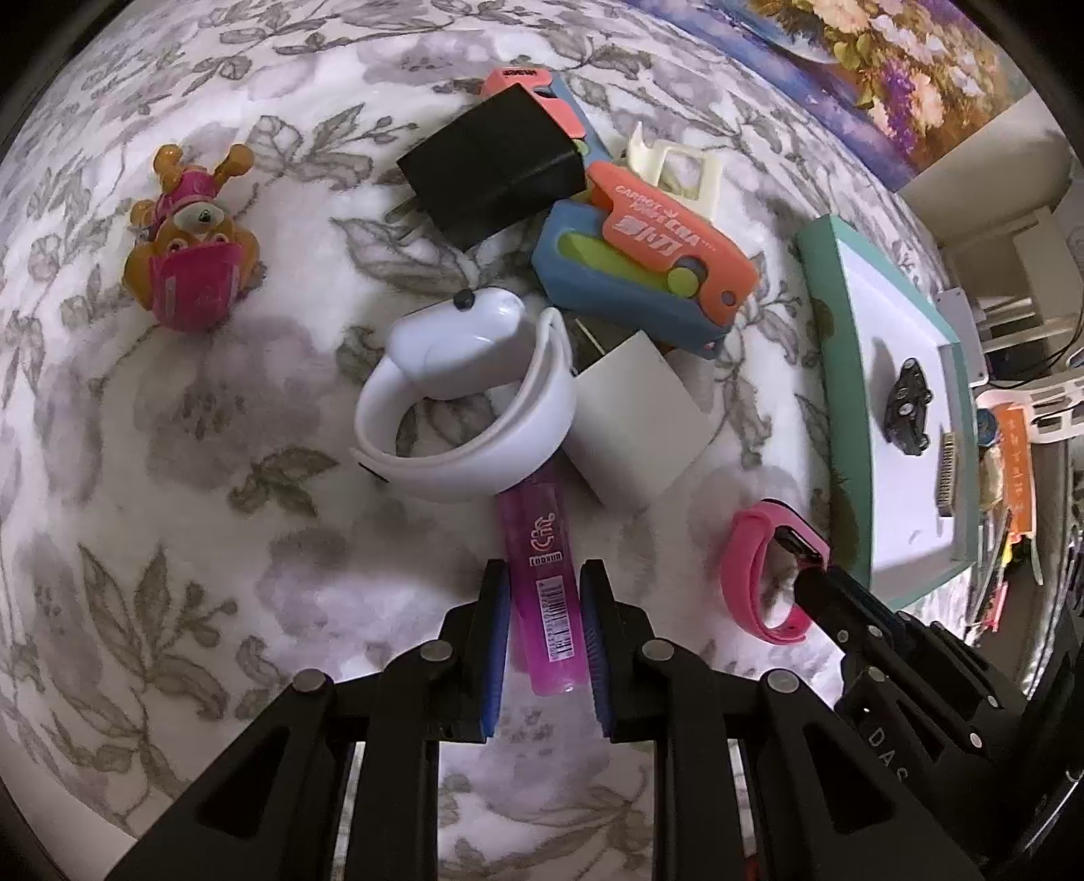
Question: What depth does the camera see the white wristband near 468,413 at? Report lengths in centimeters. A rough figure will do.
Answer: approx. 13 cm

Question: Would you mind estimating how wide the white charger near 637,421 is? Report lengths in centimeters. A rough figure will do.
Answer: approx. 4 cm

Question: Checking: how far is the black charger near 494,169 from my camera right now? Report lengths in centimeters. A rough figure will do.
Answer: approx. 10 cm

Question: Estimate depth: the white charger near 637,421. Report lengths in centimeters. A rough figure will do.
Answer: approx. 11 cm

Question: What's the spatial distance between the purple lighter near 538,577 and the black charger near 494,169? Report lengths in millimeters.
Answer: approx. 123 mm

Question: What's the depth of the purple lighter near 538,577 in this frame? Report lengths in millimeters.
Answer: approx. 118 mm

